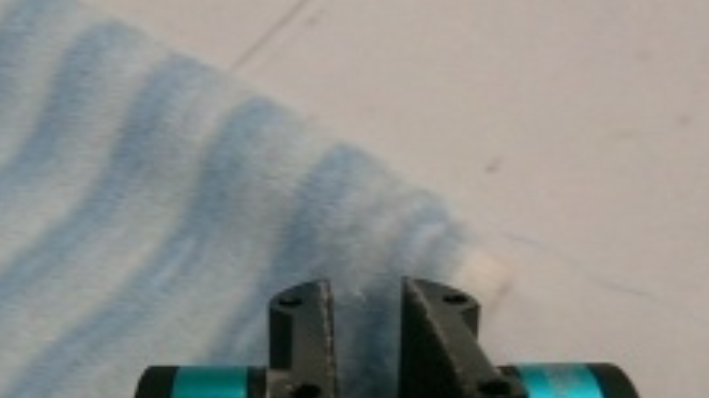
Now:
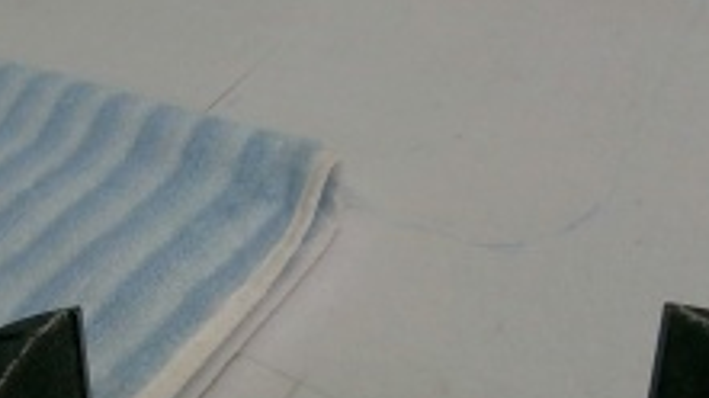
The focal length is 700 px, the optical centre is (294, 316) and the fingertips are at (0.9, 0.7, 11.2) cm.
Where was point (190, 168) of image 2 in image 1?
[214, 198]
